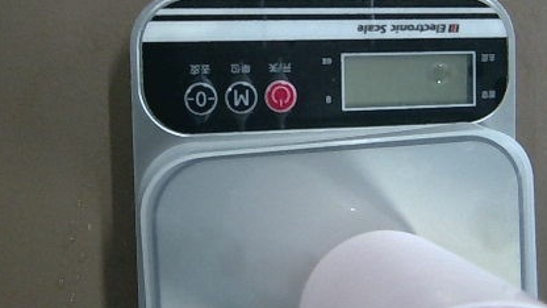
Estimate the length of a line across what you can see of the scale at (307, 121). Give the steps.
True span: about 14.4 cm
Opposite edges: (135, 198), (531, 184)
Span in the image = sqrt((531 - 135)^2 + (198 - 184)^2) = 396 px
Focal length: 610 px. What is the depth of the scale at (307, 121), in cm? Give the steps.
Depth = focal length * true span / span in the image = 610 * 14.4 / 396 = 22.2 cm
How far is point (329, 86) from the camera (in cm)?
22.7
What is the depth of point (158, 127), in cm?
21.6
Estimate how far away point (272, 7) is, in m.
0.224
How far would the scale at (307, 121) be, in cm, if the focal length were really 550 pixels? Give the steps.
Depth = focal length * true span / span in the image = 550 * 14.4 / 396 = 20.0 cm
